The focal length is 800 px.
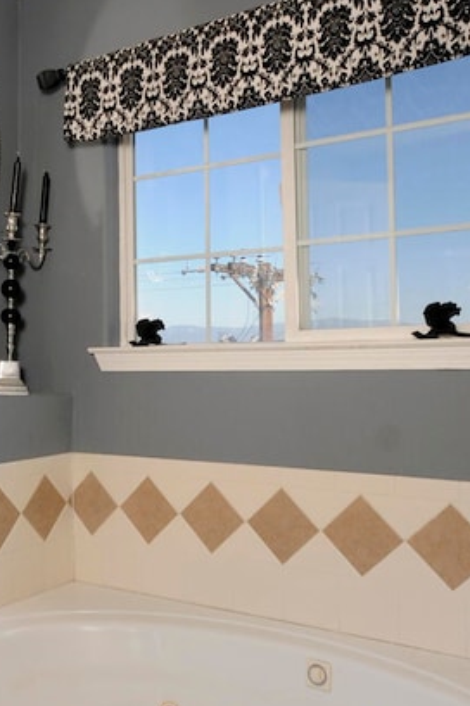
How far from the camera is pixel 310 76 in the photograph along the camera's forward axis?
2308 mm

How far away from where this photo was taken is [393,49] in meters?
2.20

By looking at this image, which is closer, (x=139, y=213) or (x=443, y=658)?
(x=443, y=658)

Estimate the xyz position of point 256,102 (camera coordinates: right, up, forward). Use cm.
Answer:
(5, 74, 240)

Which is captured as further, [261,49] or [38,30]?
[38,30]

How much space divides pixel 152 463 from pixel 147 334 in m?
0.43

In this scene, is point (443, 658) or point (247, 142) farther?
point (247, 142)

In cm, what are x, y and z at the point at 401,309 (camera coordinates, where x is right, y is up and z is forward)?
(46, 12, 238)

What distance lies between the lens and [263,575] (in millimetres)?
2411

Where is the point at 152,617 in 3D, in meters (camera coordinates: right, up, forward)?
(-0.25, -0.77, 2.34)

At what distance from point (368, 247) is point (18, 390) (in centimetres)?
121

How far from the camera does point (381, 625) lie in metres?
2.26

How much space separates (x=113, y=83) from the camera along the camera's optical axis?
263 cm

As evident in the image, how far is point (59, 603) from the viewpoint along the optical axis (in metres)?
2.45

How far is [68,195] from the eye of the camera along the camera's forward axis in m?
2.79

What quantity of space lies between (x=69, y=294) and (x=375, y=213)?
107cm

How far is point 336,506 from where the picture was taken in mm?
2337

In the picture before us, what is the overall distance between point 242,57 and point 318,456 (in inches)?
47.3

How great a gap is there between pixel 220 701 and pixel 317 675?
30 cm

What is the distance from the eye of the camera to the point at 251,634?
224 centimetres

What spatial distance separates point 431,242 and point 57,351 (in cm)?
129
